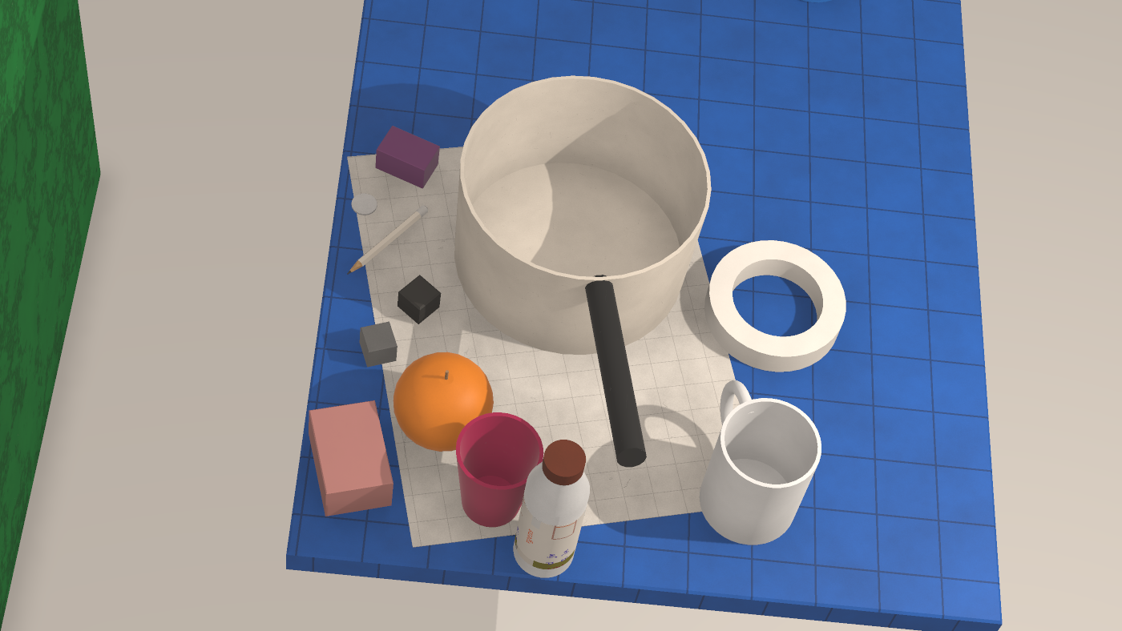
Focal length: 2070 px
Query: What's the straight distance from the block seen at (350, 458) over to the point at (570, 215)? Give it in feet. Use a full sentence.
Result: The real-world distance between the block seen at (350, 458) and the point at (570, 215) is approximately 1.0 ft.
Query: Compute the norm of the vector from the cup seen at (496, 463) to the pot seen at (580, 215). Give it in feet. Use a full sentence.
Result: The cup seen at (496, 463) and the pot seen at (580, 215) are 0.9 ft apart.
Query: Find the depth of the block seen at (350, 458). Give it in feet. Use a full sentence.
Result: Looking through the camera, the block seen at (350, 458) is about 5.1 ft away.
